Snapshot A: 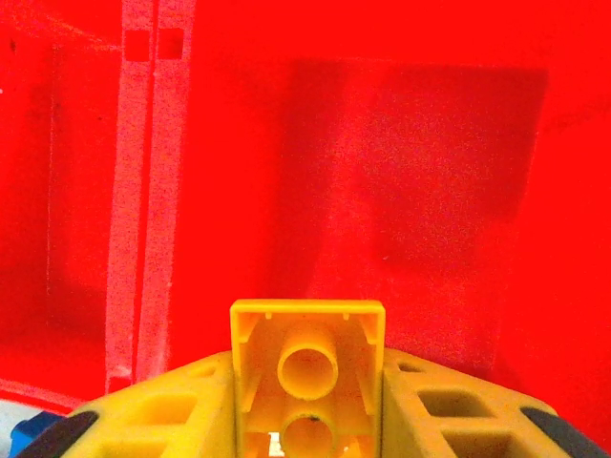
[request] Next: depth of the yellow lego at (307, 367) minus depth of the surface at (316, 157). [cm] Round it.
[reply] I'd say -8 cm.
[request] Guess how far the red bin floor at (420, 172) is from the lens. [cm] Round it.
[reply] Around 15 cm.
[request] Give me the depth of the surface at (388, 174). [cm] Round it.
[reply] Around 15 cm.
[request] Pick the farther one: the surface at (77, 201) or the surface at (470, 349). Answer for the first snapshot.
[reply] The surface at (77, 201) is more distant.
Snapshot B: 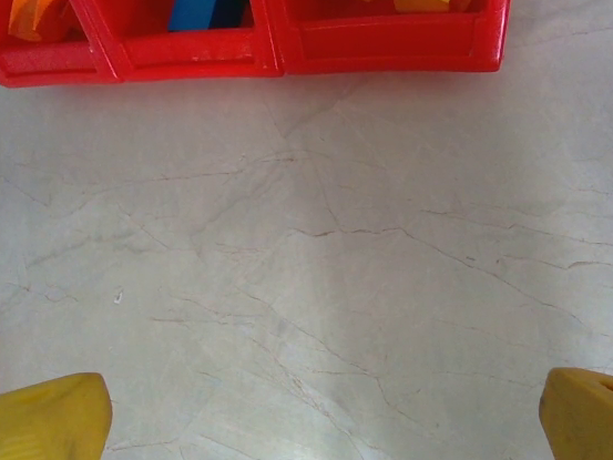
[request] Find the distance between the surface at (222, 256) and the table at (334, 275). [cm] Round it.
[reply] Straight line: 8 cm.
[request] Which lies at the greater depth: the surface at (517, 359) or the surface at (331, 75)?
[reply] The surface at (331, 75) is further away.
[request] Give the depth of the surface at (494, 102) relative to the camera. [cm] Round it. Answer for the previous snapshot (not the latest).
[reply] Its depth is about 14 cm.
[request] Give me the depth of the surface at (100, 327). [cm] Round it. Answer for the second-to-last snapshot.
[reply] About 19 cm from the camera.
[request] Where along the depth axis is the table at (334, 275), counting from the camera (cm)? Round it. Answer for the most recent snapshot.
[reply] It's roughly 26 cm from the lens.
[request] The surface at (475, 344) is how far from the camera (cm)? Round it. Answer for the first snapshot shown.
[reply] I'd estimate 15 cm.
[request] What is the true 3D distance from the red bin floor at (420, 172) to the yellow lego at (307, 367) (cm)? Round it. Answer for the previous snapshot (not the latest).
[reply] 10 cm or so.
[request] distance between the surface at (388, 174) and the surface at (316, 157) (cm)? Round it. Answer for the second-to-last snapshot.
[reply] That's roughly 3 cm.
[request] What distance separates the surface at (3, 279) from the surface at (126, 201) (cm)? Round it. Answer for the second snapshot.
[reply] Straight line: 13 cm.
